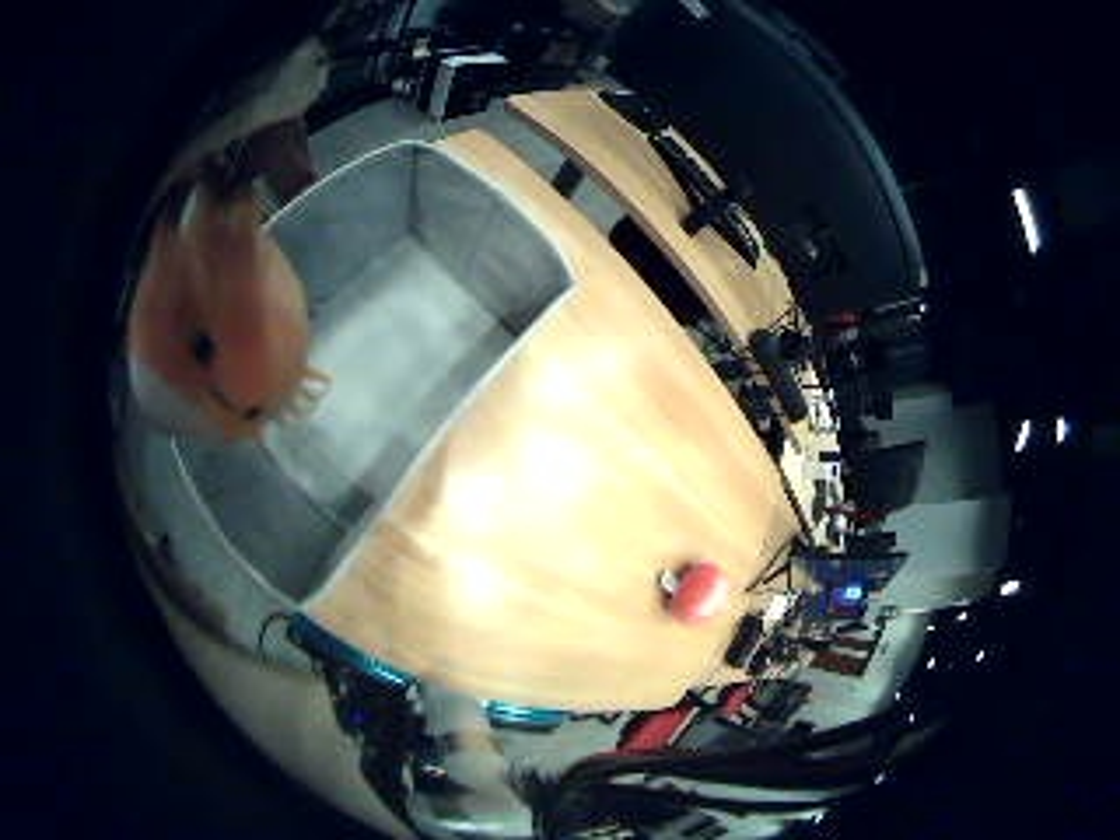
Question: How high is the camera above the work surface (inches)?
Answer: 13.2

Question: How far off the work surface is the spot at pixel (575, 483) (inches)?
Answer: 0.0

